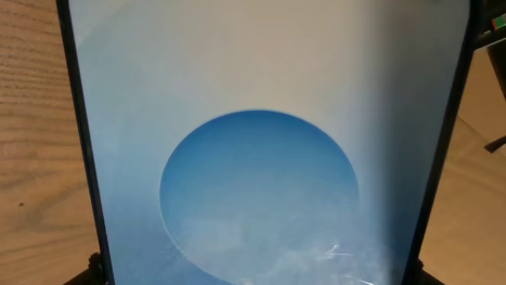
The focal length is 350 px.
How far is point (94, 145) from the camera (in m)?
0.072
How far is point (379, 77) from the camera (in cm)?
6.5
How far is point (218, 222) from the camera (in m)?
0.079
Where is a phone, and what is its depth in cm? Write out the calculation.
Pixel: (269, 75)
Opposite edges: (86, 160), (442, 160)
Apparent size = 442 − 86 = 356 px
Actual size ≈ 7.3 cm
Depth = focal length × actual size / apparent size = 350 × 7.3 / 356 = 7.2 cm
